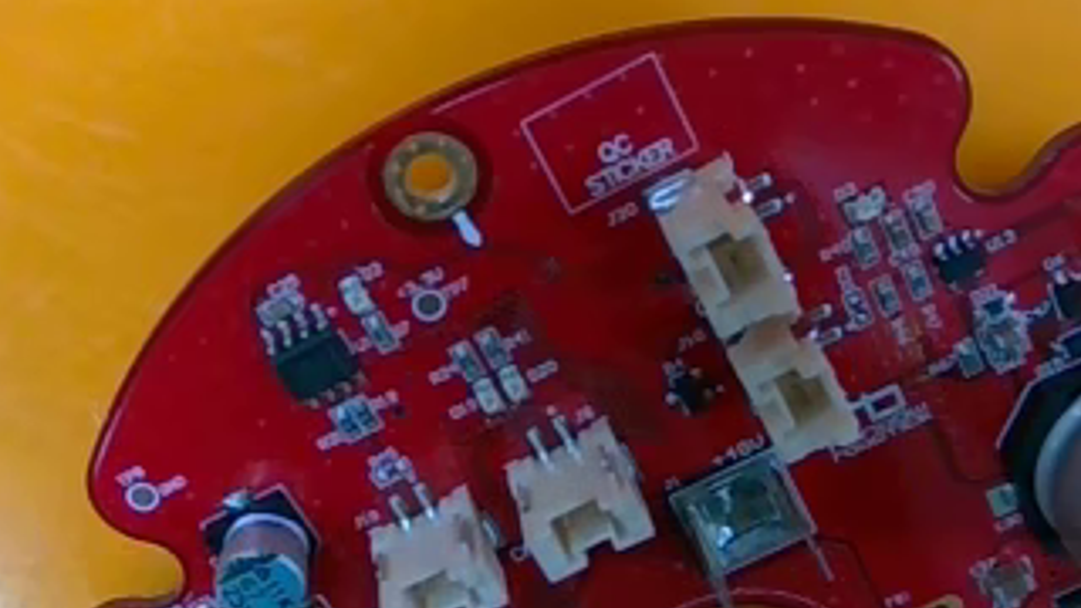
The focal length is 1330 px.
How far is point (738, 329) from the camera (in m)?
0.086
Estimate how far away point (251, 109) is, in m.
0.100
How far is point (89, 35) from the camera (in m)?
0.099
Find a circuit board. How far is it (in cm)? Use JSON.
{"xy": [491, 400], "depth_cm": 9.1}
